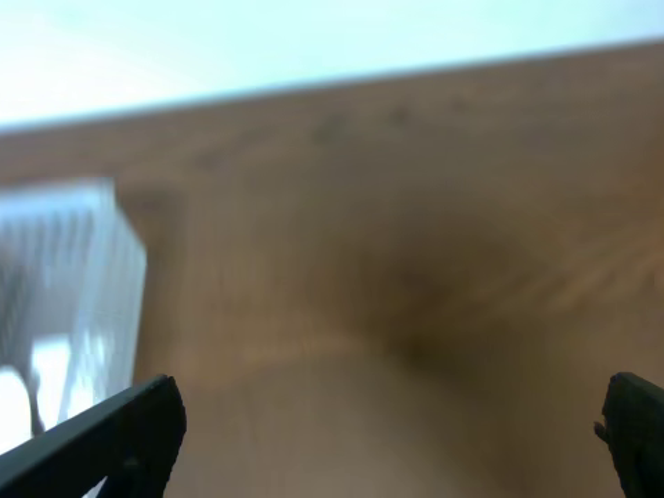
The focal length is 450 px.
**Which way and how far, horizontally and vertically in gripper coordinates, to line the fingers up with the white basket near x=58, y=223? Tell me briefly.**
The gripper should go 10.8 inches left and 2.6 inches down.

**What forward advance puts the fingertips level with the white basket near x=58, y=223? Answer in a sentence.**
Only counting the approach direction, the white basket near x=58, y=223 is forward of the fingertip plane by 10.8 inches.

